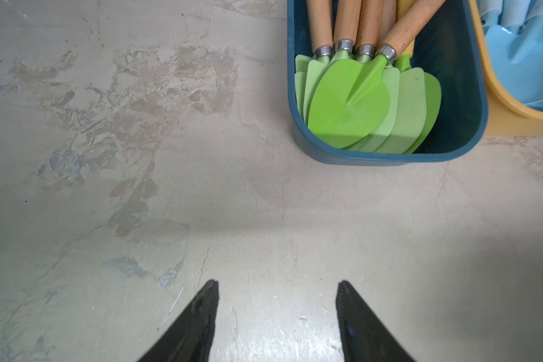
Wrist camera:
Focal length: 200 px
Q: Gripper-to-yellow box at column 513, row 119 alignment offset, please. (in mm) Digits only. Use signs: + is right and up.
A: 206, 49
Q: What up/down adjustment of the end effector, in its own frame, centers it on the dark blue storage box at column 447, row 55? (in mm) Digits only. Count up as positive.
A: 97
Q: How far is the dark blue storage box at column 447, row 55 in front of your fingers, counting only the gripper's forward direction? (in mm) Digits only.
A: 162
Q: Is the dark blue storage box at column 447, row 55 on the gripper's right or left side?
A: right
